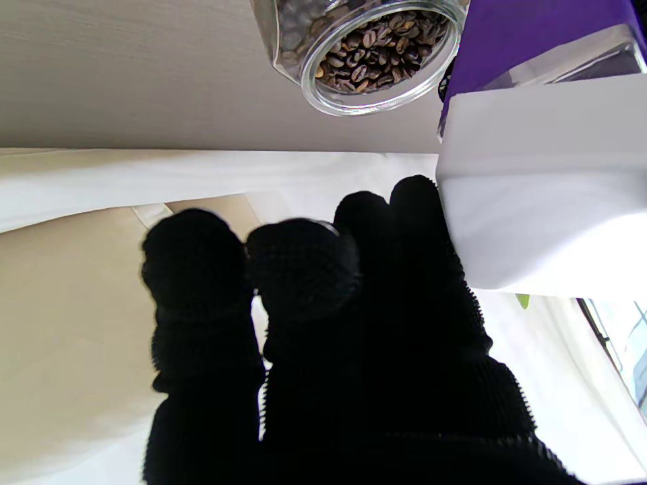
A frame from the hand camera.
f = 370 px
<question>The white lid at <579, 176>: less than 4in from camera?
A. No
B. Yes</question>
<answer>B</answer>
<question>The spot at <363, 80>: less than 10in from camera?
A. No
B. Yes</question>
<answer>B</answer>
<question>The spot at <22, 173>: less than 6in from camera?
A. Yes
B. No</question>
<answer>B</answer>
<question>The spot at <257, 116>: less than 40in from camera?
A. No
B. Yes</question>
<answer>B</answer>
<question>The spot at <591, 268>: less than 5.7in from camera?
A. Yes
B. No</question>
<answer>A</answer>
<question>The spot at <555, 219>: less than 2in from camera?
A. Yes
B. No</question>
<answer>B</answer>
